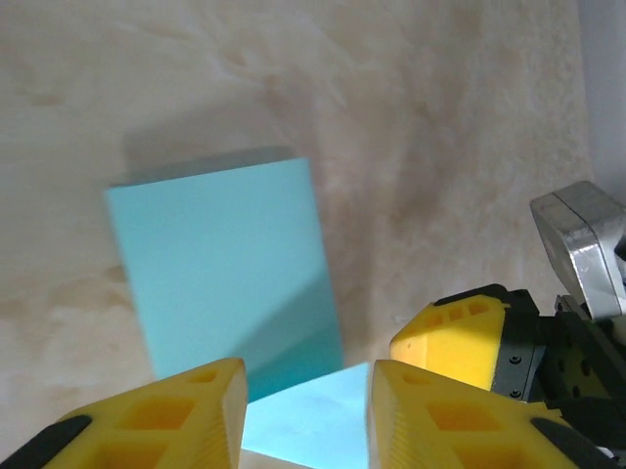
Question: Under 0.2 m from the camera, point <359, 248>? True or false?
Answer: False.

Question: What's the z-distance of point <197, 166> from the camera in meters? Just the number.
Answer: 0.175

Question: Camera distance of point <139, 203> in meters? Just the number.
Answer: 0.158

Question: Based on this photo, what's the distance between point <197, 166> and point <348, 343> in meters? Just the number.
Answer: 0.133

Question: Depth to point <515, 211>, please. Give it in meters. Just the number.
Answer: 0.371

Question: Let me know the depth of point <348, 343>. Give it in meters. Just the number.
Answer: 0.229

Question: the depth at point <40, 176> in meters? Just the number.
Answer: 0.138

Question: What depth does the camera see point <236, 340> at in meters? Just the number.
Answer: 0.183

